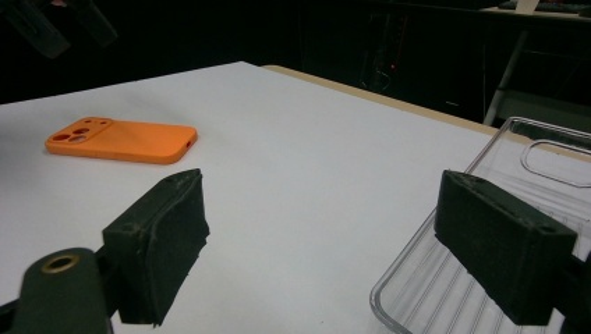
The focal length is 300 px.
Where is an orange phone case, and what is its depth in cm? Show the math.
Position in the image: (105, 138)
Edges: (54, 133), (190, 146)
Size in the image = sqrt((190 - 54)^2 + (146 - 133)^2) = 137 px
Actual size ≈ 15.4 cm
Distance from the camera = focal length * actual size / size in the image = 300 * 15.4 / 137 = 33.7 cm
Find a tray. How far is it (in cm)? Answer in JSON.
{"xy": [427, 298], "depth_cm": 19.4}
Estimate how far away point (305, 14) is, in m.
1.541
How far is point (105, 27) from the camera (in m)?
0.337
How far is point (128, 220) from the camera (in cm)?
6.4
